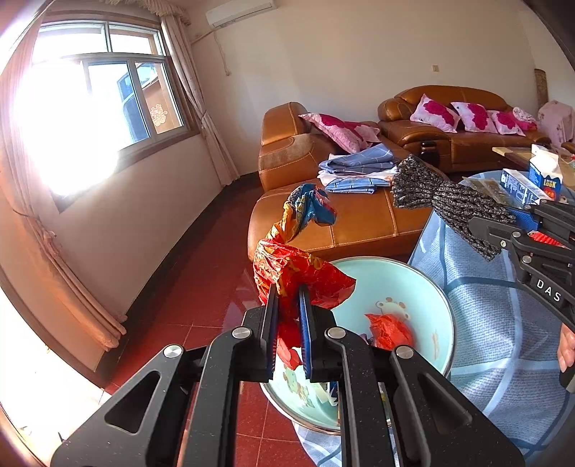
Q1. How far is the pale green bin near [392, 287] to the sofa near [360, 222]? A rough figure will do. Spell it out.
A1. Fifty-eight centimetres

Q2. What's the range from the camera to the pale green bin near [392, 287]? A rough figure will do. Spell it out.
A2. Twenty-nine centimetres

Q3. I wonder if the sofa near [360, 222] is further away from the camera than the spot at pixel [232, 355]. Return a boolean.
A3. True

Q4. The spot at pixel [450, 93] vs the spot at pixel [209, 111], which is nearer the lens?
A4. The spot at pixel [450, 93]

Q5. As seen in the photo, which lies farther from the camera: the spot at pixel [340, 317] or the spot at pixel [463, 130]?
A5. The spot at pixel [463, 130]

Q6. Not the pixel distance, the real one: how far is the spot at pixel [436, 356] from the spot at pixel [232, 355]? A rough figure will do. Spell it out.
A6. Twenty-four centimetres

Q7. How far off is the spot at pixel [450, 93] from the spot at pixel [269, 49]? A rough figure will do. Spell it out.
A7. Two hundred sixteen centimetres

